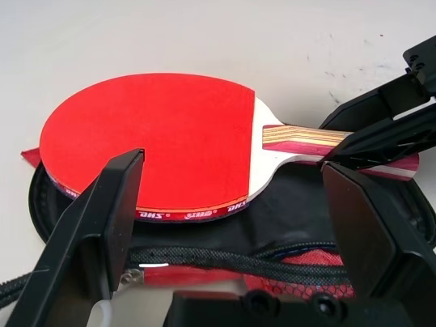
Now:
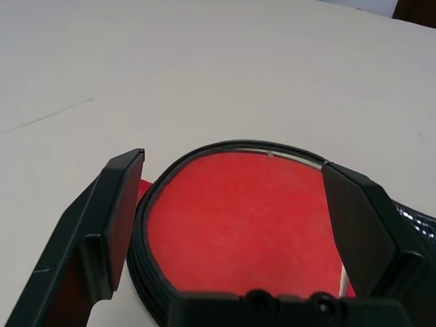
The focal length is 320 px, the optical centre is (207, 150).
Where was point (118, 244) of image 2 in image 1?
on the gripper
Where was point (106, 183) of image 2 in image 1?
on the gripper
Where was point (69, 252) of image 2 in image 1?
on the gripper
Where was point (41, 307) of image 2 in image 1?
on the gripper
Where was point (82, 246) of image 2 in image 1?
on the gripper
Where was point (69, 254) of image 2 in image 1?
on the gripper
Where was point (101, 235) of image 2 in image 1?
on the gripper
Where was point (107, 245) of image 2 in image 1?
on the gripper
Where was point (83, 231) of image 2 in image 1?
on the gripper
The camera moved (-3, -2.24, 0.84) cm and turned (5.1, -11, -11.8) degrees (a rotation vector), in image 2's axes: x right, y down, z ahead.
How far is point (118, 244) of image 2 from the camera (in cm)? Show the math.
Same point in image 1: it moves with the camera, so can't triangulate
Depth ≈ 9.0 cm
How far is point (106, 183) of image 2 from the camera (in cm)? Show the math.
Same point in image 1: it moves with the camera, so can't triangulate
Depth ≈ 9.5 cm
